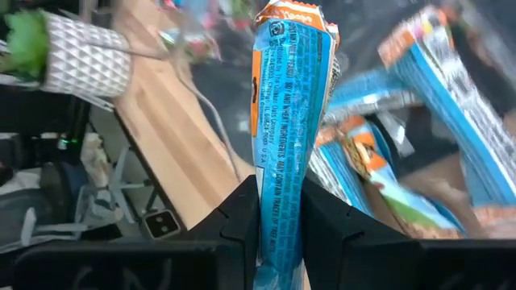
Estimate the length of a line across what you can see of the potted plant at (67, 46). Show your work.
Physical size: about 12.2 cm
Endpoints: (62, 92), (71, 19)
Size in the image = sqrt((71 - 62)^2 + (92 - 19)^2) = 74 px
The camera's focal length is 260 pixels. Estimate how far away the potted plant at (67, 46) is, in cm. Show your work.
Depth = focal length * physical size / size in the image = 260 * 12.2 / 74 = 42.9 cm
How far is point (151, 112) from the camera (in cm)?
45.3
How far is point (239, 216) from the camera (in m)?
0.070
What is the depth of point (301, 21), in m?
0.079
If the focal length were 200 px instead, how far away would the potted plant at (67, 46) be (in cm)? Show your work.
Depth = focal length * physical size / size in the image = 200 * 12.2 / 74 = 33.0 cm
